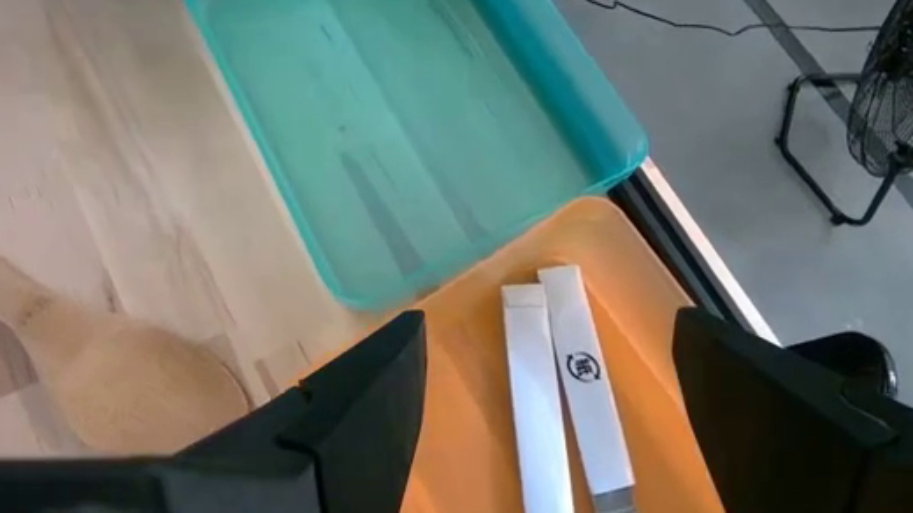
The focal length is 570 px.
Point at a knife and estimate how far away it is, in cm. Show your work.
Position in the image: (597, 431)
Edge pixels: (571, 413), (614, 402)
Size in the image = √((614 − 571)² + (413 − 402)²) = 44 px
Real size ≈ 2.5 cm
Distance from the camera = focal length × real size / size in the image = 570 × 2.5 / 44 = 32.4 cm
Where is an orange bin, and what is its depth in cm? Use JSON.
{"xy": [462, 510], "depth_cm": 28.9}
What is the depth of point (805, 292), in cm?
136.4
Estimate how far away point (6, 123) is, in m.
0.312
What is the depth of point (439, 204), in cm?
34.7
